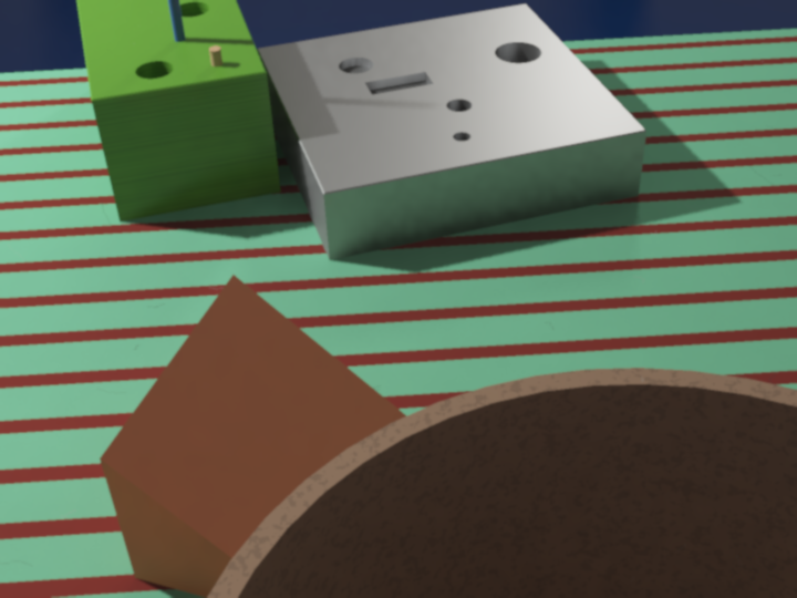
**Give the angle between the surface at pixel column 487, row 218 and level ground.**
~90 degrees

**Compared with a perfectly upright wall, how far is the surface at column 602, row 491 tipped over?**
~5 degrees

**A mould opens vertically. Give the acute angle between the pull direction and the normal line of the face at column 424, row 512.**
~87 degrees

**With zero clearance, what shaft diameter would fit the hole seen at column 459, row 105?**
~0.01 metres

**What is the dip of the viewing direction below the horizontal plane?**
~39 degrees

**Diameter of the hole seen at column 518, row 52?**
~0.02 metres

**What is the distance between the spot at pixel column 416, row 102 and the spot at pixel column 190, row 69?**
~0.09 metres

